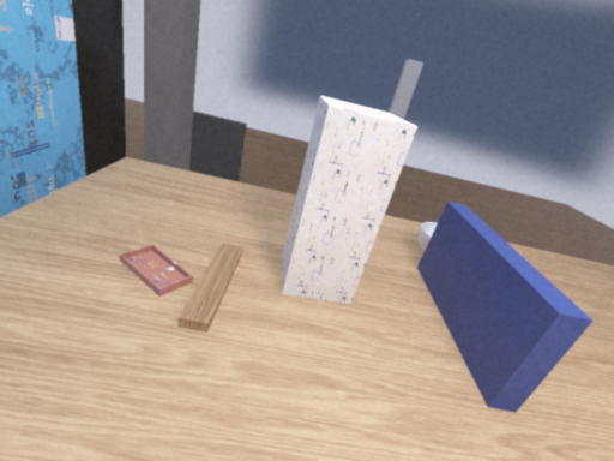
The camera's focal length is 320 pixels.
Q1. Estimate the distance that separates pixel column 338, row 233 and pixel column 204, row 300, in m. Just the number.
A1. 0.17

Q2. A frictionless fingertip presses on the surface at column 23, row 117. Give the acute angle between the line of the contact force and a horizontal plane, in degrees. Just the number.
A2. 0

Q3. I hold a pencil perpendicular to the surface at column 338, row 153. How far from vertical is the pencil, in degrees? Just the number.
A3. 90

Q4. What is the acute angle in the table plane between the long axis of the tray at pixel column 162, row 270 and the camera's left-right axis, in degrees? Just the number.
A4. 36

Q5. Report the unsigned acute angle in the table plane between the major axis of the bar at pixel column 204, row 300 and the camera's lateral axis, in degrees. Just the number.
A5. 87

